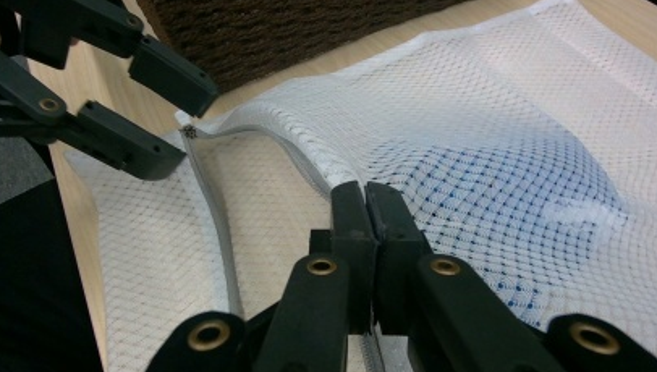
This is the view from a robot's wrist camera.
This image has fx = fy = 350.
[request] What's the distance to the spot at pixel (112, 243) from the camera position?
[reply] 230 millimetres
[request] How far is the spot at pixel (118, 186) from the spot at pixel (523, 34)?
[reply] 385 millimetres
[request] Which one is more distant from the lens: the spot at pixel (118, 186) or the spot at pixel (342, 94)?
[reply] the spot at pixel (342, 94)
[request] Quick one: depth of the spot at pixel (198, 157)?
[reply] 264 millimetres
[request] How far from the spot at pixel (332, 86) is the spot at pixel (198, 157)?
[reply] 124 millimetres
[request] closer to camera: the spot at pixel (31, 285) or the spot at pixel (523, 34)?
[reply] the spot at pixel (31, 285)
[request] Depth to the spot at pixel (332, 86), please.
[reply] 298 millimetres
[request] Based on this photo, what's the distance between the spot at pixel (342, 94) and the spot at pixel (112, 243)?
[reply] 200 millimetres
